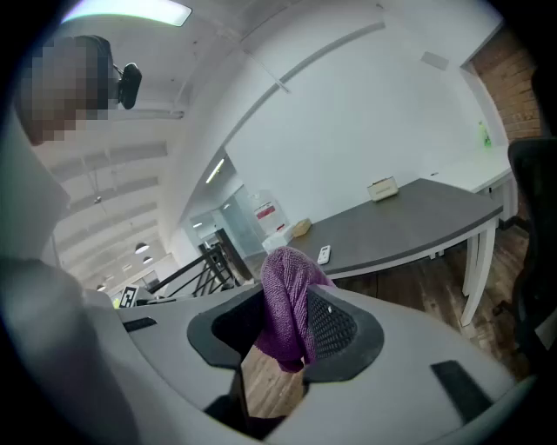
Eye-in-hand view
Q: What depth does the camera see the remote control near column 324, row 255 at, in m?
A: Looks like 0.591 meters.
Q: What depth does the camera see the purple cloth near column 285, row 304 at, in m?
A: Looks like 0.092 meters.
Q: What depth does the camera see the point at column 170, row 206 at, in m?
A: Looks like 3.057 meters.
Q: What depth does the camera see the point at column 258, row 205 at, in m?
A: Looks like 1.236 meters.
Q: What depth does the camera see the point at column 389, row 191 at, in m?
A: Looks like 0.766 meters.
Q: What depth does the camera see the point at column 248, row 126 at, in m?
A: Looks like 1.252 meters.
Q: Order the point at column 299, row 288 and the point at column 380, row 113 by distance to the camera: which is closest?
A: The point at column 299, row 288, I think.
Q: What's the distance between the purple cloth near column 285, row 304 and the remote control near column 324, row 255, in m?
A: Approximately 0.542 meters.
